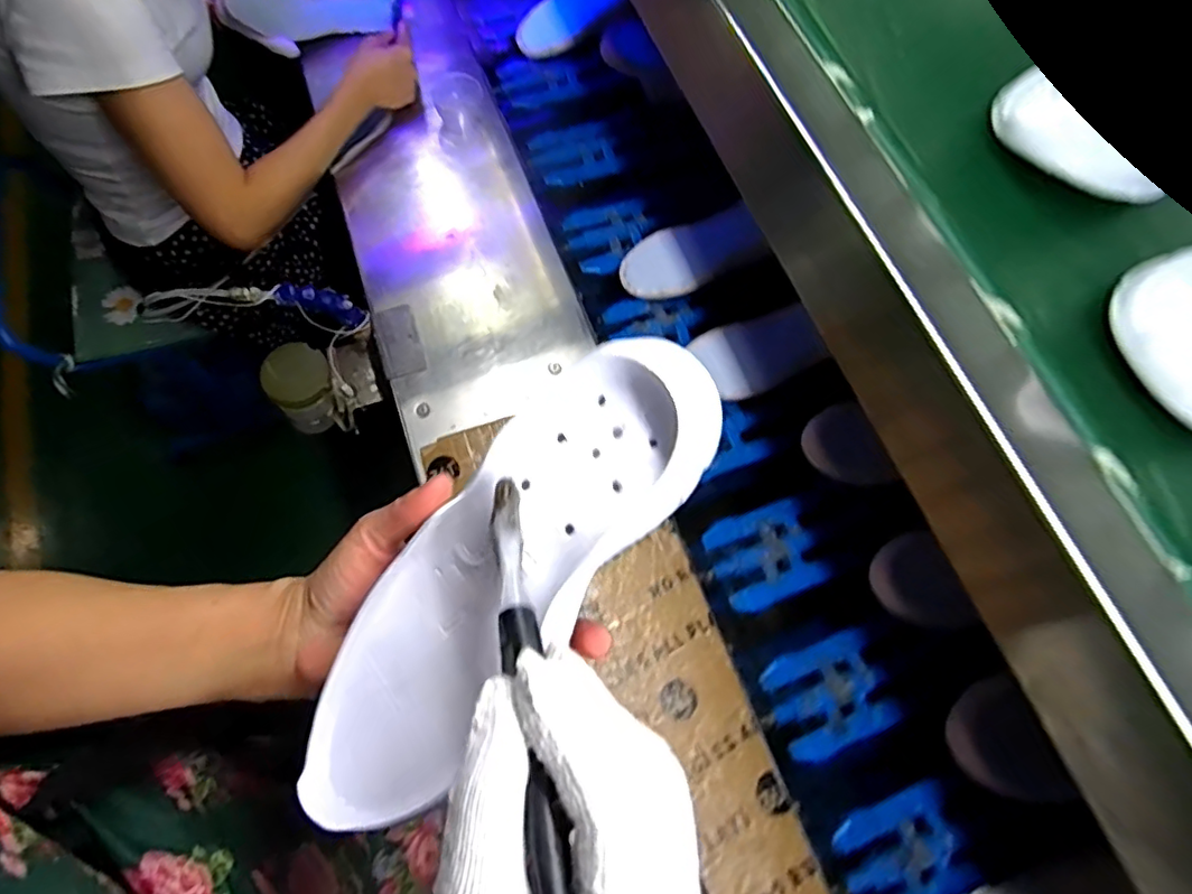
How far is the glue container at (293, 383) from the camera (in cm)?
73.0
